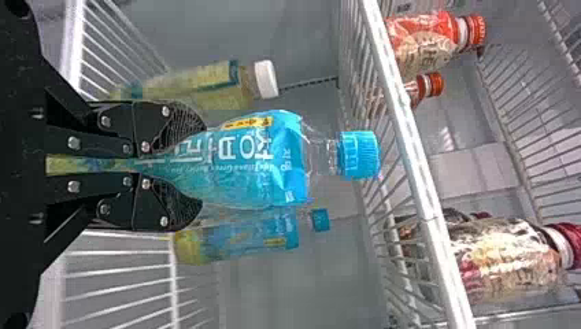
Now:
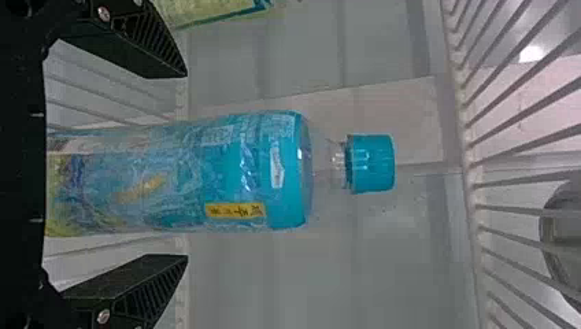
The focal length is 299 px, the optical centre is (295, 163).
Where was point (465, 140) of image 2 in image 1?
[364, 203]
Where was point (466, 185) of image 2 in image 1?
[368, 225]
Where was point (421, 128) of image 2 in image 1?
[345, 198]
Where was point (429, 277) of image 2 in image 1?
[359, 276]
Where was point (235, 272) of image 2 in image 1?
[250, 291]
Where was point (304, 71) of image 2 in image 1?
hidden
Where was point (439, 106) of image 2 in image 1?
[352, 186]
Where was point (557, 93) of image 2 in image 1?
[375, 192]
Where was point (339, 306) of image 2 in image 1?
[314, 301]
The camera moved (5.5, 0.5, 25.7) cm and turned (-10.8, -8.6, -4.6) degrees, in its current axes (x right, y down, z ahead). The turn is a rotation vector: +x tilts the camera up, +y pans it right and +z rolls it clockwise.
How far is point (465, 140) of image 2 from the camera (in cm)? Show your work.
In image 1: (364, 203)
Lens distortion: small
With the camera's turn undone = (364, 203) rotated by (10.8, 8.6, 4.6) degrees = (411, 154)
Shift in x = 411 - 465 = -54 px
Pixels from centre = 411 - 295 = 116 px
Depth = (focal length * move right - pixels from centre * move ahead) / shift = (299 * 5.5 - 116 * 25.7) / (-54) = (1644.5 - 2981.2) / (-54) = -1336.7 / (-54) = 24.8 cm
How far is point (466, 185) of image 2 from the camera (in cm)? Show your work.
In image 1: (368, 225)
Lens distortion: small
With the camera's turn undone = (368, 225) rotated by (10.8, 8.6, 4.6) degrees = (412, 177)
Shift in x = 412 - 466 = -54 px
Pixels from centre = 412 - 295 = 117 px
Depth = (focal length * move right - pixels from centre * move ahead) / shift = (299 * 5.5 - 117 * 25.7) / (-54) = (1644.5 - 3006.9) / (-54) = -1362.4 / (-54) = 25.2 cm
